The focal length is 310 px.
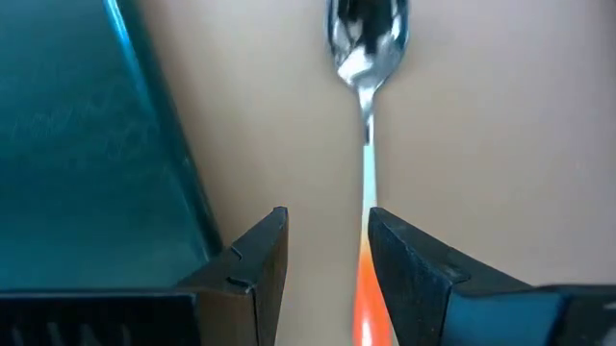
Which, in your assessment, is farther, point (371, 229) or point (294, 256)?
point (294, 256)

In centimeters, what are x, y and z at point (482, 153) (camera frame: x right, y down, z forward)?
(8.0, -0.9, 14.0)

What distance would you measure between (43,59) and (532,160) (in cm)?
24.8

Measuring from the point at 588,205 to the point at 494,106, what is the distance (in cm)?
5.9

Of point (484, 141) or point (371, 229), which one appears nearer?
point (371, 229)

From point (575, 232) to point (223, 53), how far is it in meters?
0.183

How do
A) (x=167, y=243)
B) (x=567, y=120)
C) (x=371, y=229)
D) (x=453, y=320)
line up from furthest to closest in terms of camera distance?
1. (x=167, y=243)
2. (x=567, y=120)
3. (x=371, y=229)
4. (x=453, y=320)

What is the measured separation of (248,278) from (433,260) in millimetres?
39

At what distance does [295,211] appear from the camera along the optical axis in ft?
0.510

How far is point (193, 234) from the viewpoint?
0.525ft

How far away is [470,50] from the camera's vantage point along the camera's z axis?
0.137 metres

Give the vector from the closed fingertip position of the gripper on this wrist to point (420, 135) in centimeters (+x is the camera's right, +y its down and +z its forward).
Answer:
(4.2, -3.6, 3.5)

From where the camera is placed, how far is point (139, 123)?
160 millimetres

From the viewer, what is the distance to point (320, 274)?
0.511 ft

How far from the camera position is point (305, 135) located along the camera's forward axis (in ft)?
0.498

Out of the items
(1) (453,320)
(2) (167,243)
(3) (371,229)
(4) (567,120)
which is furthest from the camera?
(2) (167,243)

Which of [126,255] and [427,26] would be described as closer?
[427,26]

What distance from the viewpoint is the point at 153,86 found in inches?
6.19

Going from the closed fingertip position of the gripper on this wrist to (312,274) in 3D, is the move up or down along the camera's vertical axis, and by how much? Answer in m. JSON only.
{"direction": "down", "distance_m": 0.032}

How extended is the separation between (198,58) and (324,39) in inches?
2.54

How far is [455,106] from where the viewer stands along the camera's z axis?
0.140 m

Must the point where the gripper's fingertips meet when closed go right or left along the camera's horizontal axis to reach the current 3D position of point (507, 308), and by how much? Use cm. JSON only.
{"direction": "right", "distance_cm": 1.8}

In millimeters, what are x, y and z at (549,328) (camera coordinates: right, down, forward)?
(30, 19, 38)

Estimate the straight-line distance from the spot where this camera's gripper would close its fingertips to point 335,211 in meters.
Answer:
0.043

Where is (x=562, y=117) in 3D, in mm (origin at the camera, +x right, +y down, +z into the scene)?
(111, -24, 134)

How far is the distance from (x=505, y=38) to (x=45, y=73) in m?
0.228

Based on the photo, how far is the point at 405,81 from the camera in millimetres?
143
